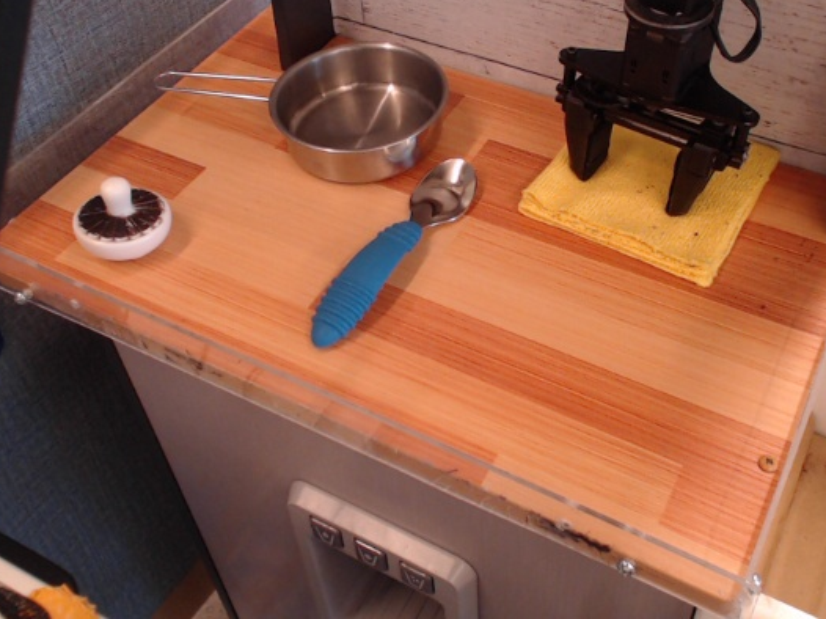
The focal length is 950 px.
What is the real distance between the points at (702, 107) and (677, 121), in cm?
2.3
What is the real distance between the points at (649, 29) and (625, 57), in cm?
3.0
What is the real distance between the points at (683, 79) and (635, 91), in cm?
2.3
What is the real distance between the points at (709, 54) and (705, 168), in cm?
5.8
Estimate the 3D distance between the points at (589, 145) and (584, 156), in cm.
0.8
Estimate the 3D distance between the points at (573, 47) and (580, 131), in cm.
4.2
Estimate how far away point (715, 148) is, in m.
0.45
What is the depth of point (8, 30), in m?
0.15
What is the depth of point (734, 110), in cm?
44.5
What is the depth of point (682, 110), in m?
0.45
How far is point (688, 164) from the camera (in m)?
0.46
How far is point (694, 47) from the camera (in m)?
0.44
